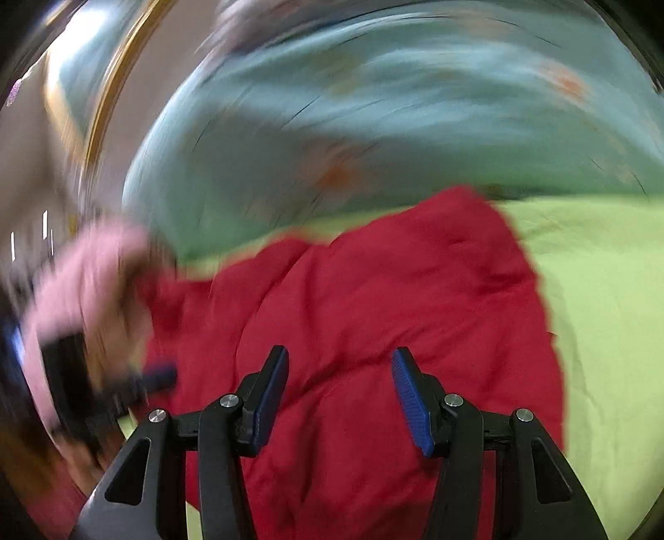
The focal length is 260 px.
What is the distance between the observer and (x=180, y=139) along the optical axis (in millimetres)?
312

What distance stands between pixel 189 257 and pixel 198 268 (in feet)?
0.146

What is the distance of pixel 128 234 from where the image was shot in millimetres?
512

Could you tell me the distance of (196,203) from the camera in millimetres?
415

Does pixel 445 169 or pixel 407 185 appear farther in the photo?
pixel 407 185

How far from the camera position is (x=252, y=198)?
1.224ft

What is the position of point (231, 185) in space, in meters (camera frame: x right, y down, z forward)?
(-0.166, -0.156, 0.362)

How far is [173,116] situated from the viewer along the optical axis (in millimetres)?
295

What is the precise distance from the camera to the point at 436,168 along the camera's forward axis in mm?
248

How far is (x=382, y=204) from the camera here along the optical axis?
319 millimetres

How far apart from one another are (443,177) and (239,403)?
0.939ft

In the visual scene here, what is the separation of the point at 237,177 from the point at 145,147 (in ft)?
0.989

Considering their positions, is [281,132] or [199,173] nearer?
[281,132]

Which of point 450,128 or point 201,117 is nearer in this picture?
point 450,128

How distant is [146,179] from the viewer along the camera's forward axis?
411mm

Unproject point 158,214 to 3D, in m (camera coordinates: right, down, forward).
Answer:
(-0.413, -0.164, 0.477)

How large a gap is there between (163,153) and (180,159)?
0.174ft

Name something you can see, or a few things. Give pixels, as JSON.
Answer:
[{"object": "green sheet", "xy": [602, 316]}, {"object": "pink cloth", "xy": [75, 283]}]
